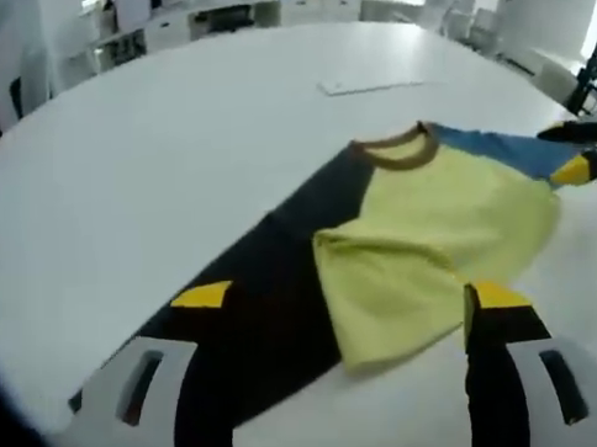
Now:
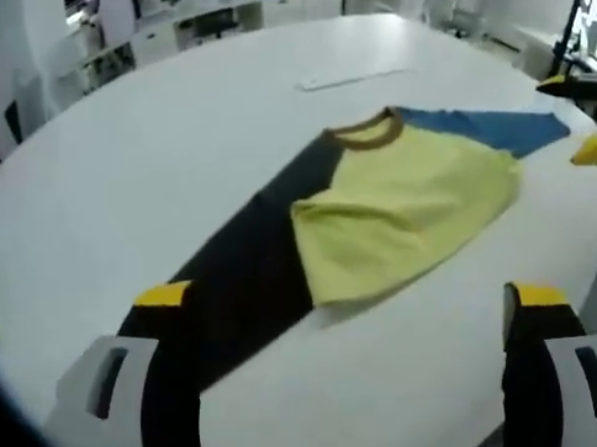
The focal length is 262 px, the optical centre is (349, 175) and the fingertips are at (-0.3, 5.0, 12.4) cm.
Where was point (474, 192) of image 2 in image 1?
[513, 227]
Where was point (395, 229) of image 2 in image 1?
[433, 268]
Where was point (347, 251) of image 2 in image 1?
[379, 296]
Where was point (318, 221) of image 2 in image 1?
[346, 256]
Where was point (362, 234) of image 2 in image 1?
[397, 275]
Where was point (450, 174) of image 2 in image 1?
[490, 205]
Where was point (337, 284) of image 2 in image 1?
[368, 339]
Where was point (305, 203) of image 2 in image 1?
[331, 234]
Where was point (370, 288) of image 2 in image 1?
[406, 344]
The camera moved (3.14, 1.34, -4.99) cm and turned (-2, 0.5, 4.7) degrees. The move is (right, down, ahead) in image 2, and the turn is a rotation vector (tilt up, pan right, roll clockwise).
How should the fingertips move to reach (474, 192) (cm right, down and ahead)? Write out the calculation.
Match in image 1: (513, 227)
Lens distortion: too large to triangulate
Depth ≈ 31.3 cm
Right of the camera ≈ 16.3 cm
Down from the camera ≈ 2.3 cm
Offset = (right, down, depth) - fingertips = (16.3, 2.3, 31.3) - (-0.3, 5.0, 12.4) = (16.6, -2.7, 18.9) cm
Between the fingers? no
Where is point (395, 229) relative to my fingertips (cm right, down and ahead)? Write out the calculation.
Match in image 1: (433, 268)
Lens distortion: too large to triangulate
Depth ≈ 26.7 cm
Right of the camera ≈ 4.8 cm
Down from the camera ≈ 5.7 cm
Offset = (right, down, depth) - fingertips = (4.8, 5.7, 26.7) - (-0.3, 5.0, 12.4) = (5.1, 0.7, 14.3) cm
Between the fingers? no
